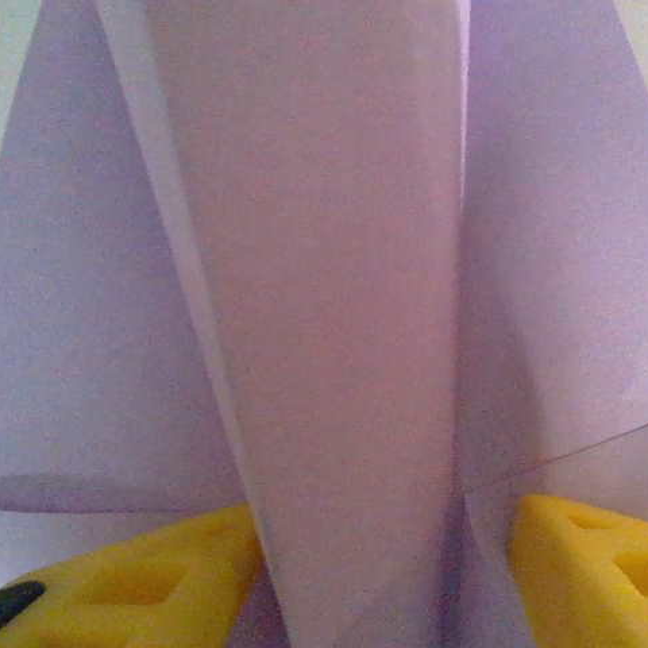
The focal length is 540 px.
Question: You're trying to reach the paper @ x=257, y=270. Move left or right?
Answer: left

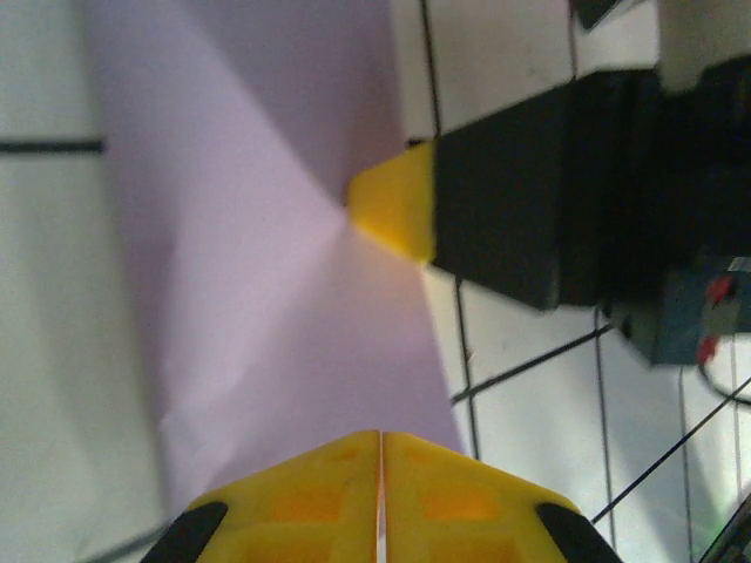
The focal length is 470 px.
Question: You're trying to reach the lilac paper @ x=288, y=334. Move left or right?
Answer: left

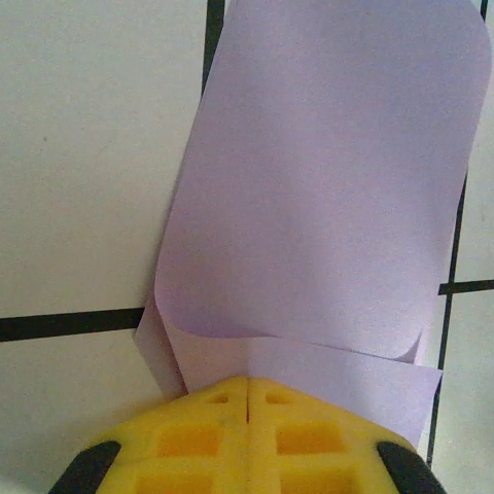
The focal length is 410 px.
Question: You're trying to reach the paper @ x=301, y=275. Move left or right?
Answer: right

